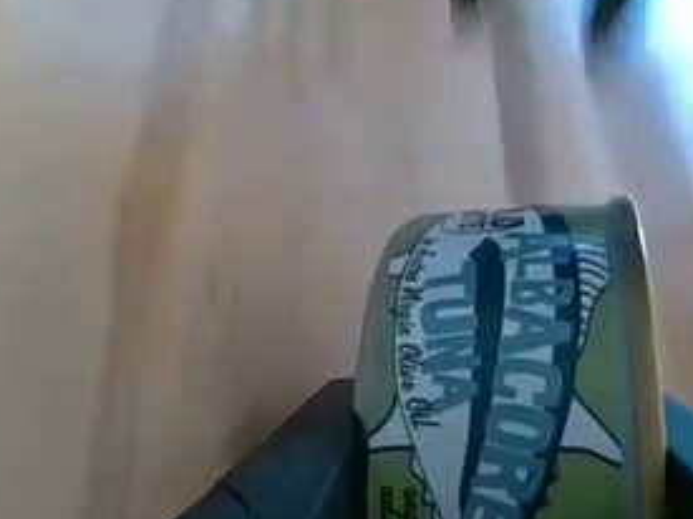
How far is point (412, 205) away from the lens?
0.196 meters

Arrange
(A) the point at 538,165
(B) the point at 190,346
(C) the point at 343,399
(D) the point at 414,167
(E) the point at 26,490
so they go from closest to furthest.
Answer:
(C) the point at 343,399 < (E) the point at 26,490 < (B) the point at 190,346 < (D) the point at 414,167 < (A) the point at 538,165

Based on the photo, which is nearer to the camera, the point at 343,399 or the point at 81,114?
the point at 343,399

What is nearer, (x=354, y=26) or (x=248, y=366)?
(x=248, y=366)

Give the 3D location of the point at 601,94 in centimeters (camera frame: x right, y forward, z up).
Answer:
(8.5, 26.6, 5.5)

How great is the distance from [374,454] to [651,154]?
0.210m

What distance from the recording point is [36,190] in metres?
0.152

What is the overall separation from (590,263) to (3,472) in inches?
3.61

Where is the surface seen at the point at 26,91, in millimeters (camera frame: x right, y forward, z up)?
(-60, 161, 32)

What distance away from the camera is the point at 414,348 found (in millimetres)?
89

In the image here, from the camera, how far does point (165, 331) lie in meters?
0.149

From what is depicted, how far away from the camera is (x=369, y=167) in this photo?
196 millimetres

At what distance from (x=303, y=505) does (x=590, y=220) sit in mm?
47

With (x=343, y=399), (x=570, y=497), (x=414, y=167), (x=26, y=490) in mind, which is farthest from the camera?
(x=414, y=167)

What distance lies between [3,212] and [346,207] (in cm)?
7.1

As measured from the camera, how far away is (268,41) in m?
0.201

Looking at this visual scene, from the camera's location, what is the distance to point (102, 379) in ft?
0.458

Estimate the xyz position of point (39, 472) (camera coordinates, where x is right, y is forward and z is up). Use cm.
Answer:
(-4.6, 12.7, -3.2)

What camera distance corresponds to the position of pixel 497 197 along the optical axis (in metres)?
0.213

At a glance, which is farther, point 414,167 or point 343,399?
point 414,167

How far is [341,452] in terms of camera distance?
0.082 meters

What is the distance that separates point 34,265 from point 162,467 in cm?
4.1

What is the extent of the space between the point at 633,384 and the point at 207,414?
8.5cm
